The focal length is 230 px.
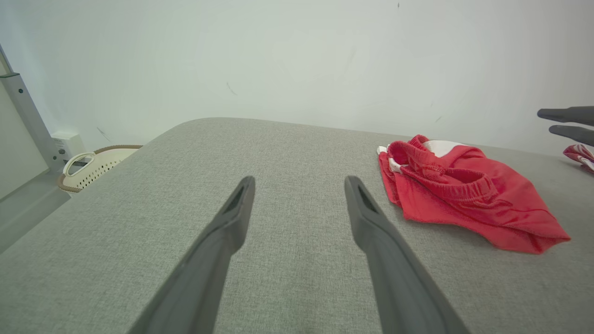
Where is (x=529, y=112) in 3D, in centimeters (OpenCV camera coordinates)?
(60.8, -12.4, 54.8)

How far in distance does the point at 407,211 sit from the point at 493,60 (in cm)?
54.2

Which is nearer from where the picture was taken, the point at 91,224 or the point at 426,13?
the point at 91,224

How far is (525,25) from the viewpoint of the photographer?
46.5 cm

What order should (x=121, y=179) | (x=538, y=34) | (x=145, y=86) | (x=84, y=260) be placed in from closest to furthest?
(x=84, y=260) → (x=121, y=179) → (x=538, y=34) → (x=145, y=86)

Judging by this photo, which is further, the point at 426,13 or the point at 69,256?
the point at 426,13

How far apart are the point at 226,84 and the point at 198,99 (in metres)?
0.10

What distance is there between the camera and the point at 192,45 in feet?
1.89

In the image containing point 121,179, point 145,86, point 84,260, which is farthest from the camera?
point 145,86

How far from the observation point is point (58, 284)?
167 mm

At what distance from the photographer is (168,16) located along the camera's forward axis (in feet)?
1.81

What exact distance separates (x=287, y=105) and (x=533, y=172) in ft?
1.69

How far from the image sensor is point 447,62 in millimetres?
521

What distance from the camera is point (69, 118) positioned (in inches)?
28.72

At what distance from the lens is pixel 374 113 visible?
0.60m

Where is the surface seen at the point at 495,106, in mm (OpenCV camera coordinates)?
(514, -138, 553)

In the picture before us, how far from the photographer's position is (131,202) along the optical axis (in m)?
0.25

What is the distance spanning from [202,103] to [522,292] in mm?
704

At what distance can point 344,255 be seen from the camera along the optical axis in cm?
19.6

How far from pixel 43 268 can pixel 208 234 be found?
0.727ft

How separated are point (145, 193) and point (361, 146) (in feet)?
1.02

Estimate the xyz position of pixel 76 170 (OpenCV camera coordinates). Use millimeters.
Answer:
(-634, 29, 640)

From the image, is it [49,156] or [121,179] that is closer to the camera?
[121,179]
